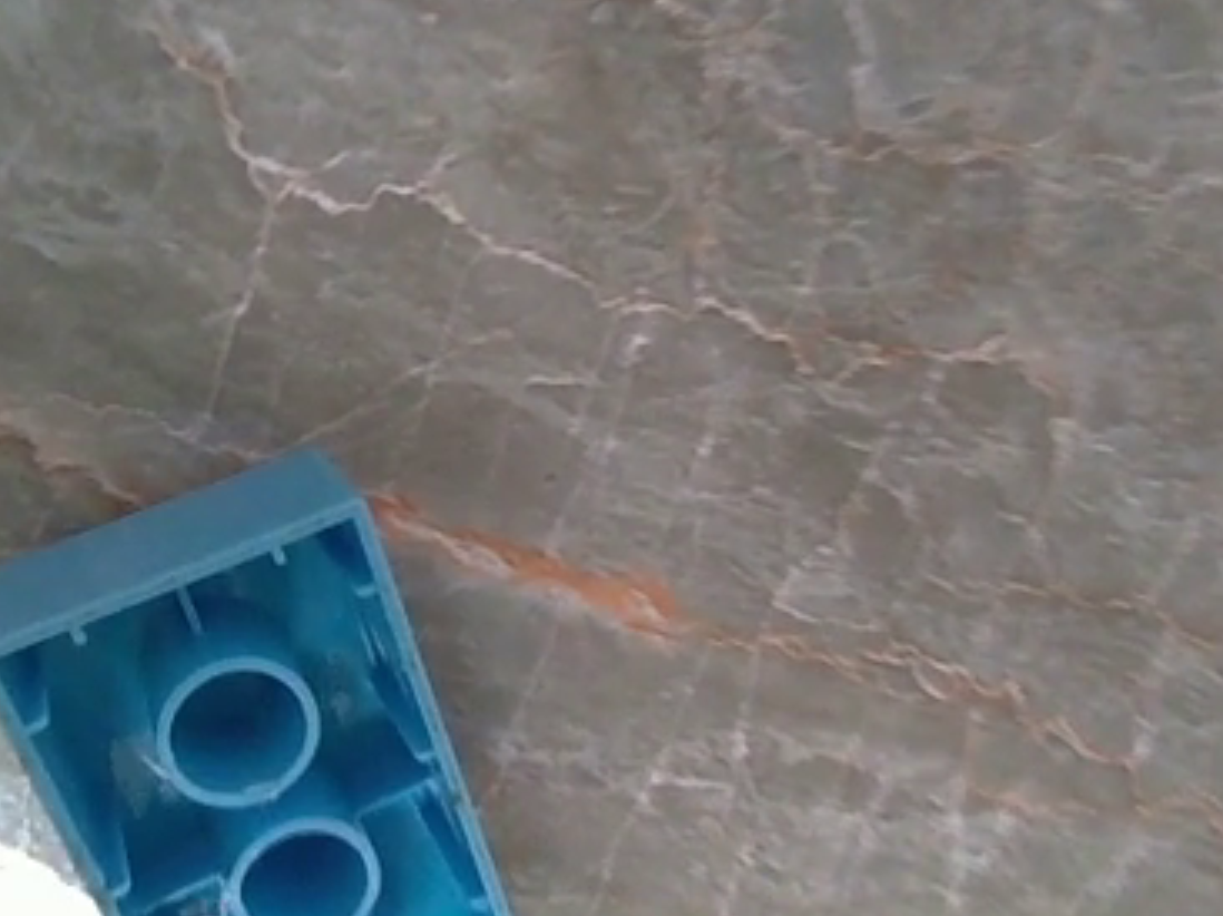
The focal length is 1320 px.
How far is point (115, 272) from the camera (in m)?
0.11
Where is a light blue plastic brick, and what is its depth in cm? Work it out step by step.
Location: (202, 666)
Endpoints: (111, 914), (449, 745)
Size in pixels = sqrt((449 - 111)**2 + (914 - 745)**2) = 378 px
True size ~ 3.2 cm
Distance from the camera = focal length * true size / size in pixels = 1320 * 3.2 / 378 = 11.2 cm
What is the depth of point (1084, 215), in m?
0.15
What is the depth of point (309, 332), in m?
0.12
